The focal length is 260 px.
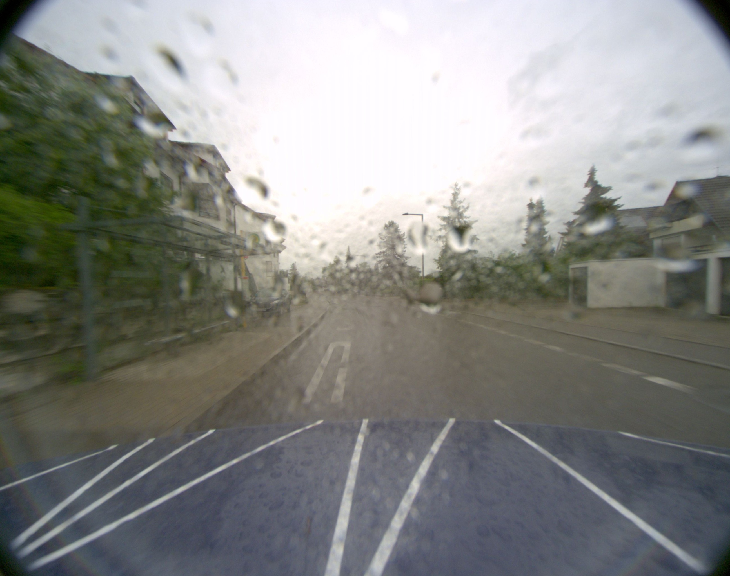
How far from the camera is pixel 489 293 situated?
21.8 metres

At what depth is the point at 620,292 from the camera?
1306cm

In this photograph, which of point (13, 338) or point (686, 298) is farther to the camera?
point (686, 298)

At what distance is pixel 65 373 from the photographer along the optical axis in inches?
150

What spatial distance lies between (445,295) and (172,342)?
20967 mm

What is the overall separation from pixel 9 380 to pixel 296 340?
16.6 feet

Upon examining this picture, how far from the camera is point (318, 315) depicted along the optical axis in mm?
14673

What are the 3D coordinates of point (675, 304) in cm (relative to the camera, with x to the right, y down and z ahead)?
(1409, 62, 1169)

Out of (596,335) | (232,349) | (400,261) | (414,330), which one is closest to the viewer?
(232,349)

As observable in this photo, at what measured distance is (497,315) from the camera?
39.6 ft

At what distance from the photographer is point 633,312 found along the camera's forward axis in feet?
39.6

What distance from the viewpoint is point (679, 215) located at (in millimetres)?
24304

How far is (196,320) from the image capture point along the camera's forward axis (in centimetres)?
703

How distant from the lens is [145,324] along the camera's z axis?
540 centimetres

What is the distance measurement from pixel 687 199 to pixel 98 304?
37252 millimetres

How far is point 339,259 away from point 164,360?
7503 centimetres

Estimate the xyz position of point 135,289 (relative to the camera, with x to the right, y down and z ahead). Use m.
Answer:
(-5.07, -0.03, 5.63)

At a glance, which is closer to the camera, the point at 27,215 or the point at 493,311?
the point at 27,215

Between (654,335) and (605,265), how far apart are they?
27.7 feet

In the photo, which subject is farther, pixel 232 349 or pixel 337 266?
pixel 337 266

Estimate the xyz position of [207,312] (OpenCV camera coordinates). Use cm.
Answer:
(-412, 56, 664)

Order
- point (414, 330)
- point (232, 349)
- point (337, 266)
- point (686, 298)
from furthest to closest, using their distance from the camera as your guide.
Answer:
point (337, 266) > point (686, 298) > point (414, 330) > point (232, 349)

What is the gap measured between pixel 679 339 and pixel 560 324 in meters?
2.96
